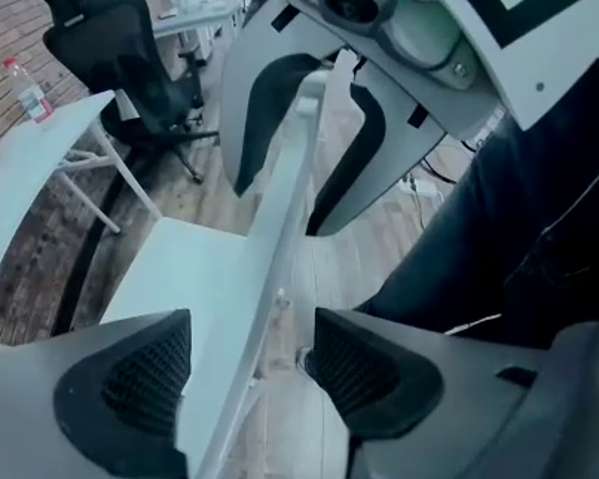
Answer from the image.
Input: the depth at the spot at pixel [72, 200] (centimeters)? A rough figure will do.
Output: ~77 centimeters.
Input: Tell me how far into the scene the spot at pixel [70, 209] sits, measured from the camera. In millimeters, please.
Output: ~763 millimeters.
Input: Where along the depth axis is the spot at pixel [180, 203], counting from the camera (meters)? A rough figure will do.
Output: ~1.13 meters.
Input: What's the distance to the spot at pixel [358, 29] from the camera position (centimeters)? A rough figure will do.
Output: ~8 centimeters.
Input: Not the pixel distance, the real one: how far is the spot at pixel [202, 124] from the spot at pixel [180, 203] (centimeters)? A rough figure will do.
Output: ~80 centimeters.
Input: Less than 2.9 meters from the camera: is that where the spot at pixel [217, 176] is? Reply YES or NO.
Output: YES.
